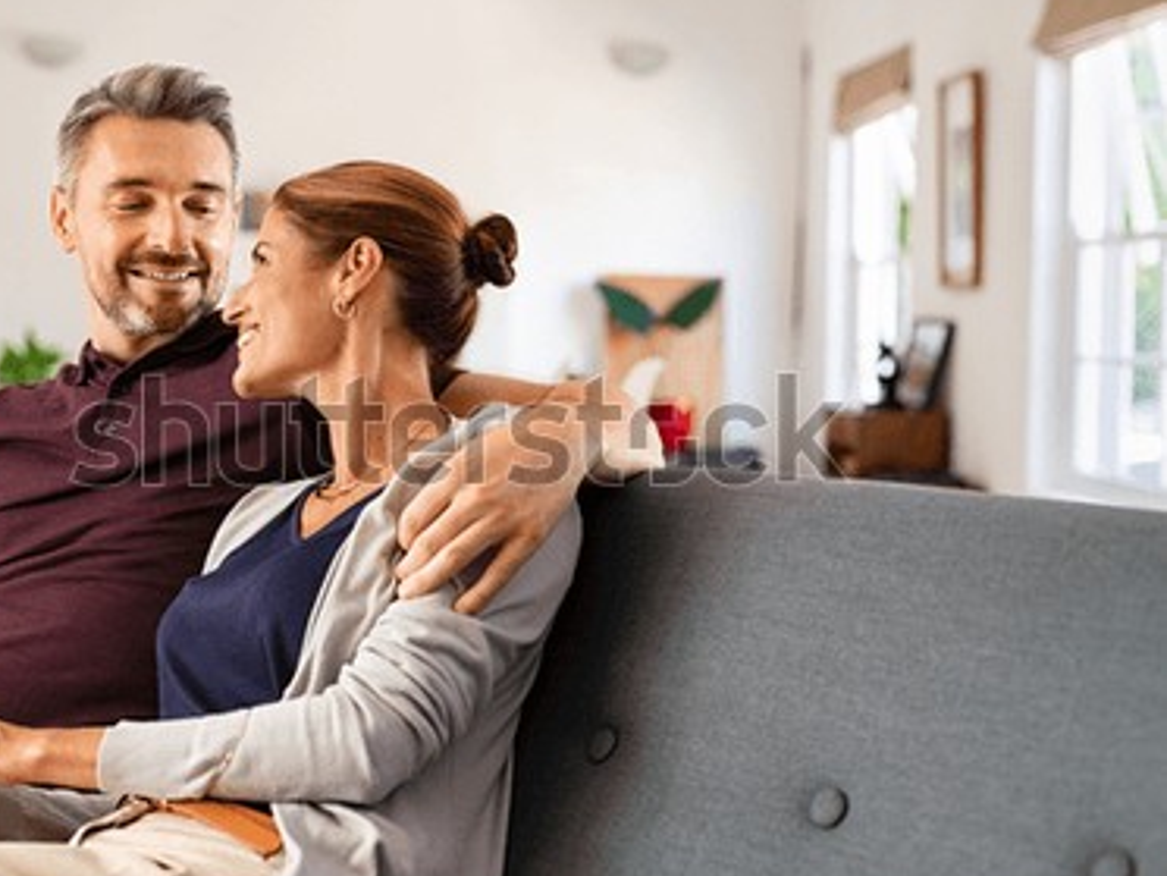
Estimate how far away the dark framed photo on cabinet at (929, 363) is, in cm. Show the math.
Edges: (936, 317), (910, 409)
Physical size ≈ 30.4 cm
Size in pixels = sqrt((936 - 910)^2 + (409 - 317)^2) = 96 px
Focal length ≈ 2020 px
Depth = focal length * physical size / size in pixels = 2020 * 30.4 / 96 = 639.7 cm
